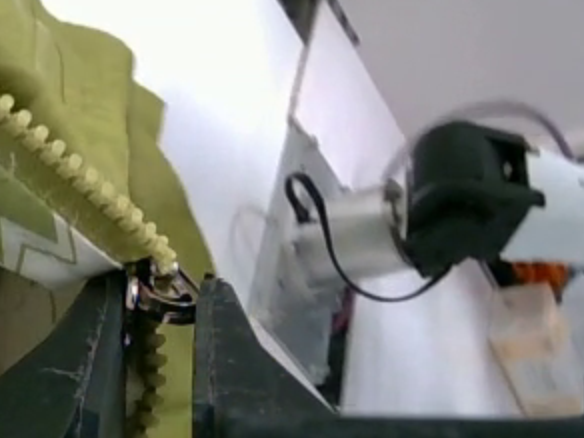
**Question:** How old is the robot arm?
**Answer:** The photo can't show how old the robot arm is.

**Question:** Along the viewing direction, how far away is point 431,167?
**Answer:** Roughly 522 mm.

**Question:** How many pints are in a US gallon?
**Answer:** Eight pints.

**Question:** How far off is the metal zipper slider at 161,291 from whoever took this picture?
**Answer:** Depth: 133 mm.

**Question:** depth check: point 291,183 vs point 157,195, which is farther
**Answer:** That's point 291,183.

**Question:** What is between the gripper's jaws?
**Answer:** A metal zipper slider is between the gripper's dark jaws.

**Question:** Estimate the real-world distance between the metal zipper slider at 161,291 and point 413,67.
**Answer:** That's roughly 743 mm.

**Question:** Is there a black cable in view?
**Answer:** Yes, a thin black cable loops beside the white and black robot arm.

